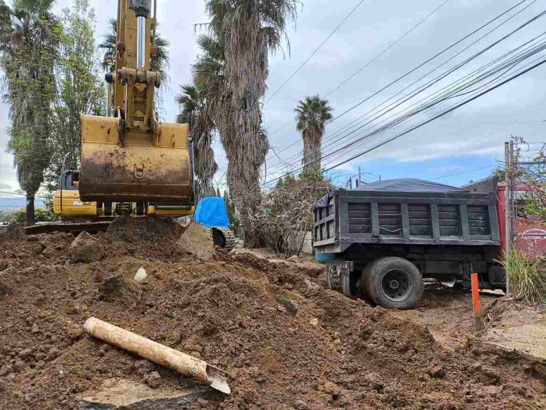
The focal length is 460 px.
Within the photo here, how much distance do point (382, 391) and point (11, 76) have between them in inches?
830

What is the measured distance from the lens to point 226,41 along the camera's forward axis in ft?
60.1

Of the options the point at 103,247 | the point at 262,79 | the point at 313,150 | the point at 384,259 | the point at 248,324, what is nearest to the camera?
the point at 248,324

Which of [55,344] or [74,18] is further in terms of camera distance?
[74,18]

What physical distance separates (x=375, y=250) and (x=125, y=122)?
476 cm

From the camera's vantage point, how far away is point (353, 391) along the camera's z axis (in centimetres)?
385

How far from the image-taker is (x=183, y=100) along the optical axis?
22.7 meters

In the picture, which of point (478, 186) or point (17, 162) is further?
point (17, 162)

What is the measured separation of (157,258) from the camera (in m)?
6.40

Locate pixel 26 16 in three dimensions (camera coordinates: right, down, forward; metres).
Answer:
(-11.29, -8.64, 20.89)

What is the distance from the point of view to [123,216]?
6.91 meters

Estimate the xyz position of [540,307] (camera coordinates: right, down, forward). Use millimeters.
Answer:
(3335, 1281, 5680)

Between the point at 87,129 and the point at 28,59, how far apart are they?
56.6 feet

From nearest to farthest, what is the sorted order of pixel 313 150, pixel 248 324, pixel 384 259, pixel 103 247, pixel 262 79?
pixel 248 324
pixel 103 247
pixel 384 259
pixel 262 79
pixel 313 150

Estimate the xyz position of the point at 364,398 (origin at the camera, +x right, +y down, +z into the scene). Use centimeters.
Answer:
(75, 158, 372)

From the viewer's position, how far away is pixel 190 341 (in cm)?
386

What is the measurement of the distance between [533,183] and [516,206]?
0.83 metres

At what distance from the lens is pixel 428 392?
3.88 metres

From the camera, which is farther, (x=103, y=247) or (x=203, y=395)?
(x=103, y=247)

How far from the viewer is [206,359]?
376cm

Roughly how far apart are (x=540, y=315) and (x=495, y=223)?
2855mm

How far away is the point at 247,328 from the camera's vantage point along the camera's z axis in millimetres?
4262

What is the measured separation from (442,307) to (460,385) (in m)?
4.24
